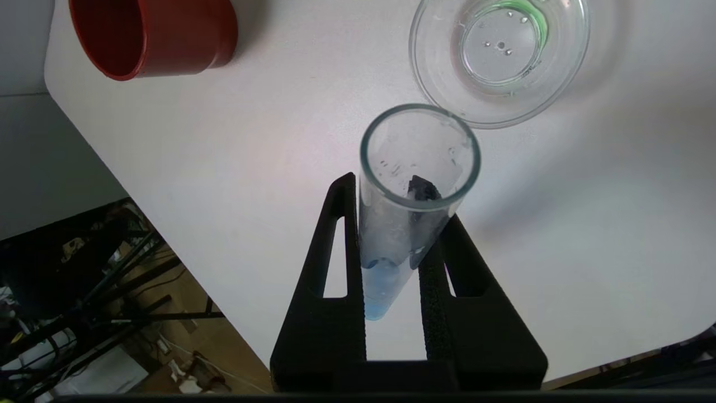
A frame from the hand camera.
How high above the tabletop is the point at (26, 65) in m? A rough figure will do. It's 0.02 m up.
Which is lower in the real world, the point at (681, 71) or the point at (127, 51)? It's the point at (681, 71).
